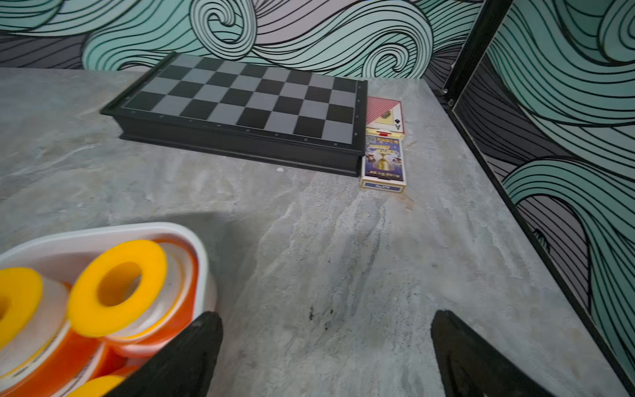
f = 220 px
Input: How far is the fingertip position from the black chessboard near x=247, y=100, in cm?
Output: 33 centimetres
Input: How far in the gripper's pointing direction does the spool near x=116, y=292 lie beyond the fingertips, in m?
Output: 0.05 metres
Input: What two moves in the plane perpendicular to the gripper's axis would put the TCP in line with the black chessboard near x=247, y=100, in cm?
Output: Left by 12 centimetres, then up by 6 centimetres
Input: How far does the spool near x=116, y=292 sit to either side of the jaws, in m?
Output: Left by 0.14 metres
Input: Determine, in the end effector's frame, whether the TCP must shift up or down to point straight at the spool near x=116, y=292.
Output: Down
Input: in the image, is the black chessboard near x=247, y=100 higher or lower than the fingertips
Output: Higher
